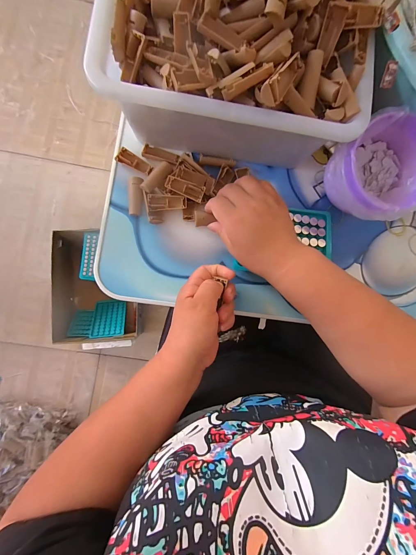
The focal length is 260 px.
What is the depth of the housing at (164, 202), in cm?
33.8
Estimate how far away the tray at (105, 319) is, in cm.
77.9
